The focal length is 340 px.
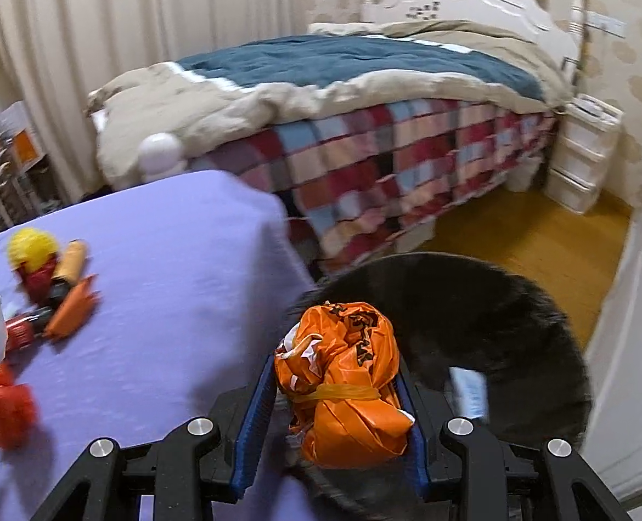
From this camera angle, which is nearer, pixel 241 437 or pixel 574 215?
pixel 241 437

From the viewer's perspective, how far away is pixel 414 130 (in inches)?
27.77

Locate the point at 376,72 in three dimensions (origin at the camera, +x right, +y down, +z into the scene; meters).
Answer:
(0.109, -0.381, 0.602)

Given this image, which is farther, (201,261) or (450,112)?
(450,112)

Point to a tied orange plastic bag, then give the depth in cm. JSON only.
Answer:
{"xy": [343, 392], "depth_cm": 8.5}

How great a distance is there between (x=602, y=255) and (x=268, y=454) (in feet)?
5.125

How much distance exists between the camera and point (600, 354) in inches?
23.00

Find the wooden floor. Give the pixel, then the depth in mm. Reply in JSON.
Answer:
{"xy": [524, 238], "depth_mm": 1221}

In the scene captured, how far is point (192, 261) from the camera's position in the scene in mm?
245

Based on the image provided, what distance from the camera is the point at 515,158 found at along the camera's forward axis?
114.1cm

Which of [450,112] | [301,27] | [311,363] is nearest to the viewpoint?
[311,363]

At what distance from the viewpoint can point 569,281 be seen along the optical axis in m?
1.028

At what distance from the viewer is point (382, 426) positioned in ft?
0.247

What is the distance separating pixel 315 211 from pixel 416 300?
32.6cm

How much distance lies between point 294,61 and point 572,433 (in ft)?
2.796

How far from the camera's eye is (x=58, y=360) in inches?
7.01

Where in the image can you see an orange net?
[3,408]

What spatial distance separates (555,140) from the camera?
1329 mm

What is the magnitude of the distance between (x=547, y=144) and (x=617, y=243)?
60.2 cm

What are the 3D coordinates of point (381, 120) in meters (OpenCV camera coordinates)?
(0.119, -0.284, 0.634)

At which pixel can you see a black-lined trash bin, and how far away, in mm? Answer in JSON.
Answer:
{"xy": [469, 321], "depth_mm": 346}
